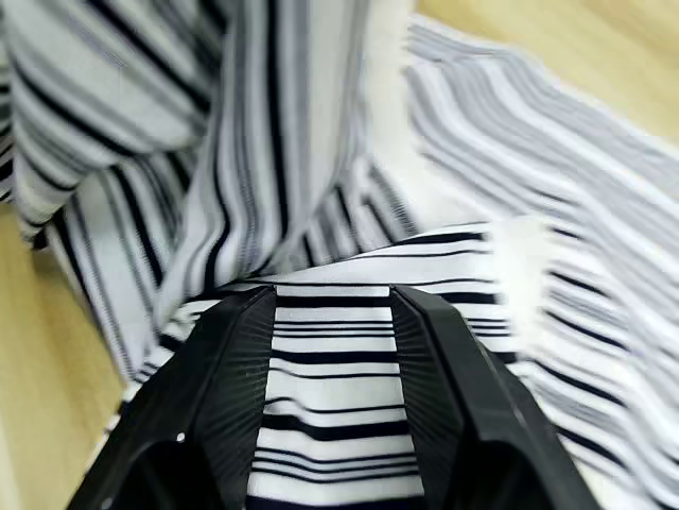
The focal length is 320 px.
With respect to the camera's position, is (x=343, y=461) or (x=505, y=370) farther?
(x=343, y=461)

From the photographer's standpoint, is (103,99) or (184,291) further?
(184,291)

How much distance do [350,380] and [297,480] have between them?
30 millimetres

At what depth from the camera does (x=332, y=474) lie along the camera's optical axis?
0.285 feet

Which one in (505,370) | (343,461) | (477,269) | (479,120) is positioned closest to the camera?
(505,370)

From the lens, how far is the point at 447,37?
0.655ft

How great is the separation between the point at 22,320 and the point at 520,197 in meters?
0.197

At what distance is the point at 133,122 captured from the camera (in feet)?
0.233

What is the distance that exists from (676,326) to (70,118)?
208 millimetres

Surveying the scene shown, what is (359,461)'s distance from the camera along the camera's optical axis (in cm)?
8.9

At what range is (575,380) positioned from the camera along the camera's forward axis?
11.1 centimetres

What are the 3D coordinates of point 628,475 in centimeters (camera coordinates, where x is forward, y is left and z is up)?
(9.9, -9.1, -6.4)

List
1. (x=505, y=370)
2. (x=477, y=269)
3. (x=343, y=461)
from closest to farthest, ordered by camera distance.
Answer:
(x=505, y=370), (x=343, y=461), (x=477, y=269)

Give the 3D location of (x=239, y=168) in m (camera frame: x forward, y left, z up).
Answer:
(0.075, 0.023, 0.024)

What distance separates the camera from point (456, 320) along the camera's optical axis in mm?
70

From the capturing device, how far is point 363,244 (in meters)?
0.123

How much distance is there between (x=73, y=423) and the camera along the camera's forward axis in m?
0.092

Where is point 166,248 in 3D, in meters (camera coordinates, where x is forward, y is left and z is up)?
(0.105, 0.056, 0.008)

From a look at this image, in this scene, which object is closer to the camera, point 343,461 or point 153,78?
point 153,78

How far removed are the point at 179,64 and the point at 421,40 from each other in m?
0.180

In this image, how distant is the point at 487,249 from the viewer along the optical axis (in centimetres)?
12.1

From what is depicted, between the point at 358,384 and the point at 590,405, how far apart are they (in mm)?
79

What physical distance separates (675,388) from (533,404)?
0.108m
